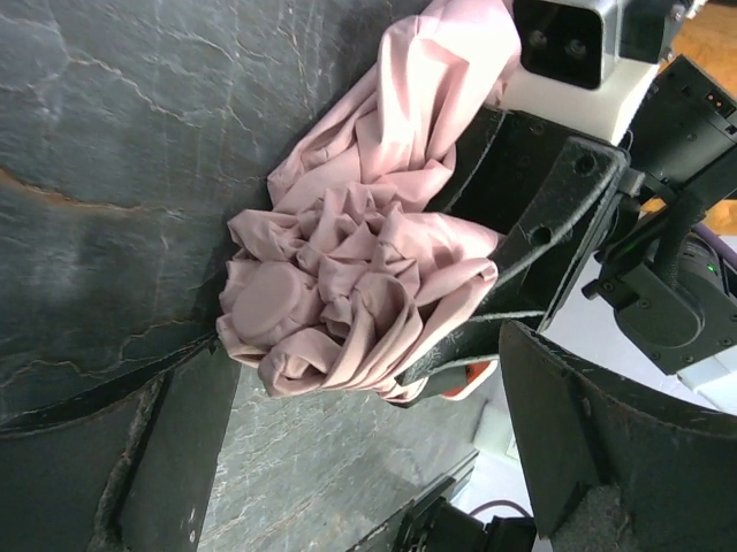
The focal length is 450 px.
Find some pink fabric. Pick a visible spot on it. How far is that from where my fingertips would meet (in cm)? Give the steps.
Where the fingertips would meet: pixel (369, 337), depth ≈ 14.9 cm
Pink fabric: pixel (349, 281), depth ≈ 12.8 cm
Ahead = object depth - fingertip depth = 12.8 - 14.9 = -2.1 cm
Right of the fingertips ≈ -0.5 cm
Down from the fingertips ≈ -1.9 cm
Distance = √(ahead² + right² + down²) = √((-2.1)² + (-0.5)² + (-1.9)²) = 2.9 cm
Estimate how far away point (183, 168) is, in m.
0.117
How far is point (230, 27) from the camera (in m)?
0.116
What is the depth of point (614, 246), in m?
0.273
